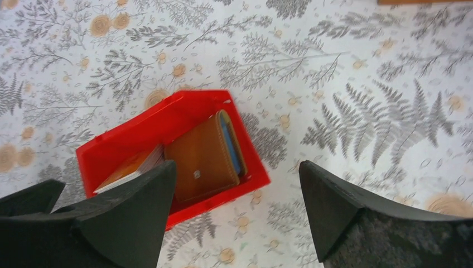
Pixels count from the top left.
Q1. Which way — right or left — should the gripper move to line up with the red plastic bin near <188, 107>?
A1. left

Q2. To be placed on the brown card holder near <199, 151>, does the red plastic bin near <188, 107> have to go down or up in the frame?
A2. down

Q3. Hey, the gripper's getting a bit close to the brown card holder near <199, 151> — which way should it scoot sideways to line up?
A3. left

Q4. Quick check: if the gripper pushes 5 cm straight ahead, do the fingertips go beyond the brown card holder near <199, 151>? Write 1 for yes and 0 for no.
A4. 0

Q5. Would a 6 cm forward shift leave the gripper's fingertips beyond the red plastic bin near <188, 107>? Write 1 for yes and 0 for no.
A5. 0

